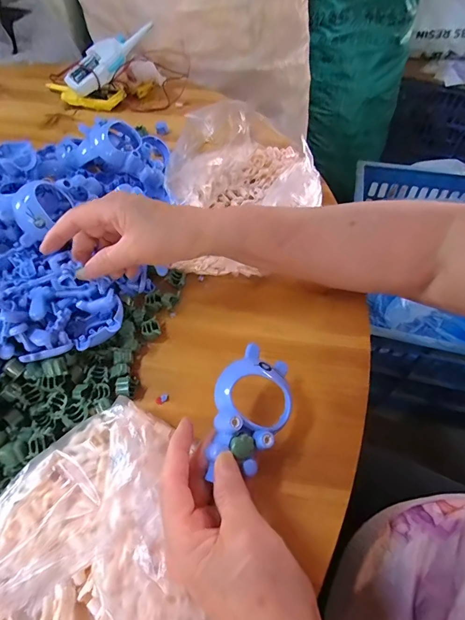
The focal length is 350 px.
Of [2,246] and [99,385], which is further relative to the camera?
[2,246]

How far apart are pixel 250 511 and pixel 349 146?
4.888 feet

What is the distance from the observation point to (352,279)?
13.20 inches

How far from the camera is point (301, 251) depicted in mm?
306

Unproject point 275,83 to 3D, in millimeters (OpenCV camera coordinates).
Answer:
(90, -478, 750)

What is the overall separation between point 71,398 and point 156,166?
27.6 centimetres

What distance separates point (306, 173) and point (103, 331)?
30.2 centimetres

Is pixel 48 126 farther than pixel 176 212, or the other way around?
pixel 48 126

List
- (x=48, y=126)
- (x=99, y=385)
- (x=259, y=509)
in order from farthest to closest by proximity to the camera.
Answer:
(x=48, y=126) → (x=99, y=385) → (x=259, y=509)

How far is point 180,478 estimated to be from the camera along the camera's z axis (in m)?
0.220

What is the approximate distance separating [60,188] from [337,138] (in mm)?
1311

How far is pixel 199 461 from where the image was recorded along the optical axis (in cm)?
24.1

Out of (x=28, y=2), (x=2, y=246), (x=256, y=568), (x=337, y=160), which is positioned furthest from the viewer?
(x=337, y=160)

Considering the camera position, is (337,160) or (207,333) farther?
(337,160)

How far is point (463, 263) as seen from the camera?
287 mm

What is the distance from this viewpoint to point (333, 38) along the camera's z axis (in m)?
1.219

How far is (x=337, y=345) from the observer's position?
0.332 meters

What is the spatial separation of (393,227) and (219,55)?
0.596 meters

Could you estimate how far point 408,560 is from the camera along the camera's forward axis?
303 millimetres

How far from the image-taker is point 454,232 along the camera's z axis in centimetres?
28.3

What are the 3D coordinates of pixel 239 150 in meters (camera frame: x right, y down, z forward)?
(0.010, -0.209, 0.466)

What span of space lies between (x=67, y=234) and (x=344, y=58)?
130.4 cm

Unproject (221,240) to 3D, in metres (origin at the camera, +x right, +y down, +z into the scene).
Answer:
(-0.009, -0.056, 0.287)
